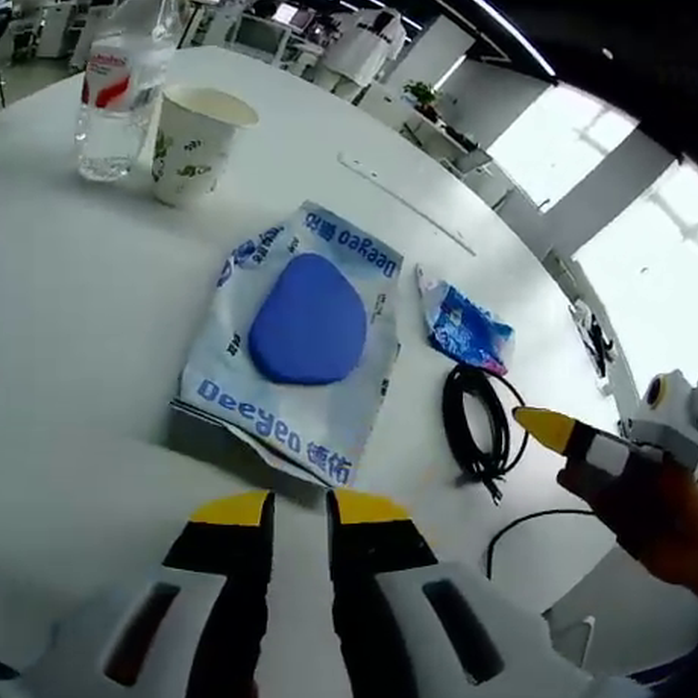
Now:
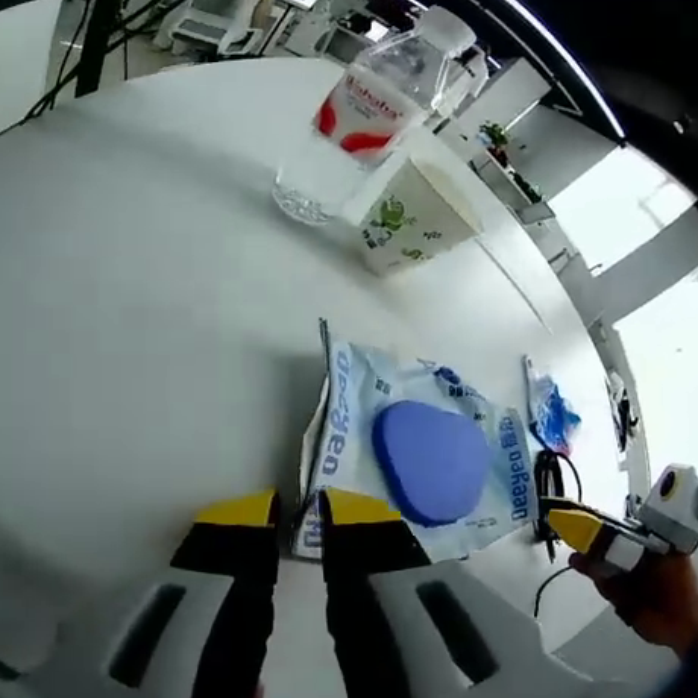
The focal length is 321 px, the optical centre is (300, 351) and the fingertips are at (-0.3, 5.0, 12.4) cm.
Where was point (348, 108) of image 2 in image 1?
[93, 75]
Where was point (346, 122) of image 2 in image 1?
[94, 86]
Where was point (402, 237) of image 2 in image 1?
[172, 159]
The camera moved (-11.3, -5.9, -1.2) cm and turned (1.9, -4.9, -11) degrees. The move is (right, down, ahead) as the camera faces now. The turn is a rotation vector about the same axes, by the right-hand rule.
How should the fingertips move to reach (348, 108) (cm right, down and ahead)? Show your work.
Match in image 1: (93, 75)
Lens distortion: too large to triangulate
Depth by eye ≈ 13.8 cm
Right of the camera ≈ 2.6 cm
Down from the camera ≈ -13.4 cm
Offset = (right, down, depth) - fingertips = (2.6, -13.4, 13.8) - (-0.3, 5.0, 12.4) = (2.9, -18.4, 1.4) cm
Would the fingertips close on that exact spot? no
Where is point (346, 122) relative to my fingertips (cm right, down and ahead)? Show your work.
Match in image 1: (94, 86)
Lens distortion: too large to triangulate
Depth by eye ≈ 14.4 cm
Right of the camera ≈ 2.6 cm
Down from the camera ≈ -12.8 cm
Offset = (right, down, depth) - fingertips = (2.6, -12.8, 14.4) - (-0.3, 5.0, 12.4) = (2.9, -17.8, 2.0) cm
Would the fingertips close on that exact spot? no
